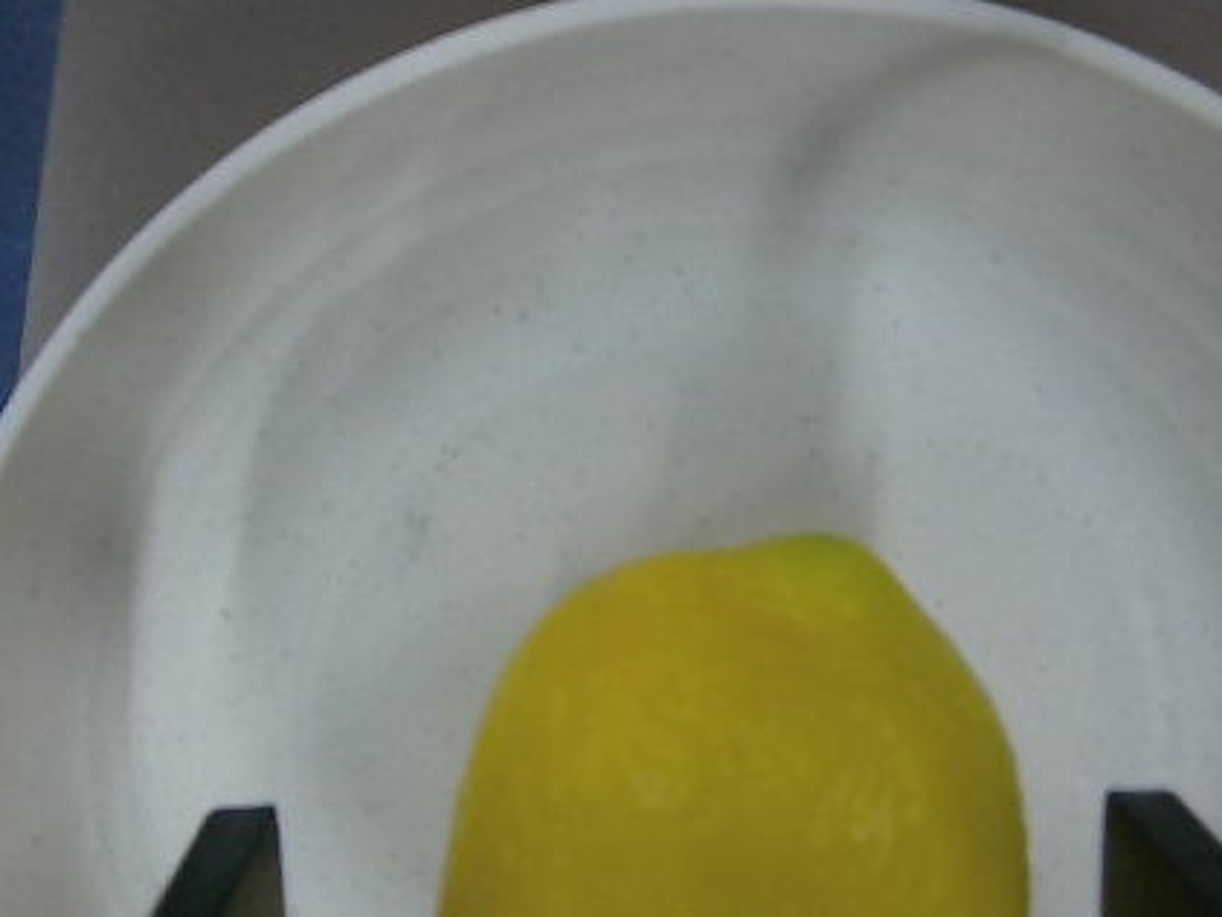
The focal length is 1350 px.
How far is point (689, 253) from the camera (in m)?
0.17
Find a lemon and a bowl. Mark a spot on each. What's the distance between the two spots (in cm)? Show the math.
Lemon: at (741, 808), depth ≈ 12.8 cm
Bowl: at (698, 262), depth ≈ 16.8 cm
Offset across the image ≈ 5.4 cm
Depth offset = 16.8 - 12.8 = 4.0 cm
Straight-line distance = √(offset across the image² + depth offset²) = √(5.4² + 4.0²) = 6.7 cm
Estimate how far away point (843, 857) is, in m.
0.13
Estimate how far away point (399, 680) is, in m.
0.18
